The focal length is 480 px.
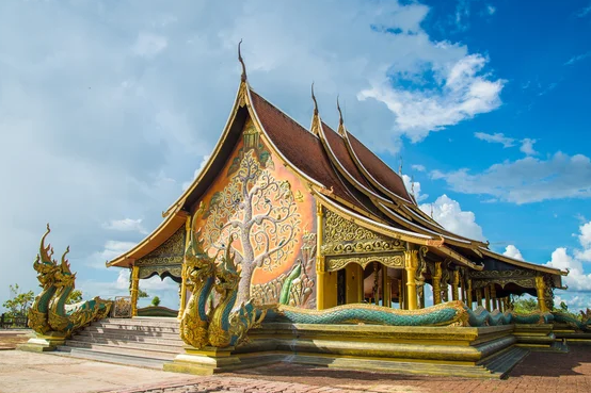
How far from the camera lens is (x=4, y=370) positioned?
679 cm

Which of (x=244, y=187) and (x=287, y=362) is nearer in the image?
(x=287, y=362)

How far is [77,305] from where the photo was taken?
10962mm

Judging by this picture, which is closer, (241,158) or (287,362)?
(287,362)

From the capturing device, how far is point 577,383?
6080 millimetres

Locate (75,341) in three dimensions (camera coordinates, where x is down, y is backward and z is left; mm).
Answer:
(3059, -10168, 4646)

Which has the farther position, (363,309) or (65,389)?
(363,309)

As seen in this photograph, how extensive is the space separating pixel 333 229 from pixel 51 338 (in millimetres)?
6253

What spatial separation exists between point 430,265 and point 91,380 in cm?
735

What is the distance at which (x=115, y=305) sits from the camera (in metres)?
11.9

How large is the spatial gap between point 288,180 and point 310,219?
1.17 meters

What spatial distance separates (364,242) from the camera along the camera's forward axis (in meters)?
9.27

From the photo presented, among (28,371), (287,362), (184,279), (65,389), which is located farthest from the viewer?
(184,279)

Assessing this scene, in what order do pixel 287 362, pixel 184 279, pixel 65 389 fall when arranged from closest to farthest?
pixel 65 389
pixel 287 362
pixel 184 279

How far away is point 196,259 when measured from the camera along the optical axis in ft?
23.1

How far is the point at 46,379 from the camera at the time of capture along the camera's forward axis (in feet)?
19.4

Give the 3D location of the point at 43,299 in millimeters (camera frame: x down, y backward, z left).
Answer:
(2227, -10376, 5431)

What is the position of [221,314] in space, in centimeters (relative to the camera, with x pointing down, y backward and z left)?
(172, -699, 108)

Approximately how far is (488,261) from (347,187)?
5384 mm

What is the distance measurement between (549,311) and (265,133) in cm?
989

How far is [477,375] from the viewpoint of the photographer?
21.1ft

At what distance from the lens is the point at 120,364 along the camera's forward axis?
778cm

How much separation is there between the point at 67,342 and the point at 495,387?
27.8ft
